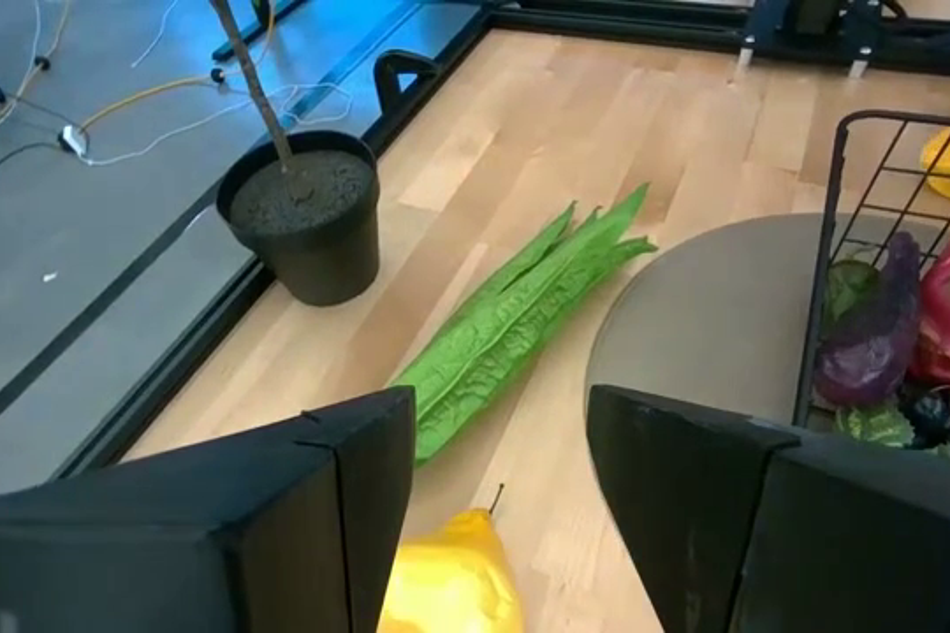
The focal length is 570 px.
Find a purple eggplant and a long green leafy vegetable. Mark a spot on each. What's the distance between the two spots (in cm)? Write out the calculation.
Purple eggplant: pixel (864, 354), depth ~ 31.1 cm
Long green leafy vegetable: pixel (502, 326), depth ~ 39.5 cm
Gap in the image plane ~ 19.3 cm
Depth gap = 39.5 - 31.1 = 8.4 cm
Total distance = sqrt(gap in the image plane**2 + depth gap**2) = sqrt(19.3**2 + 8.4**2) = 21.0 cm
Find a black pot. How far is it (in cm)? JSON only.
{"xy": [322, 257], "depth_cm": 44.8}
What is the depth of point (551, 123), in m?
0.702
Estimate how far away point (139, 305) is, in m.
1.809
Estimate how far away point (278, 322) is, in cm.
50.5
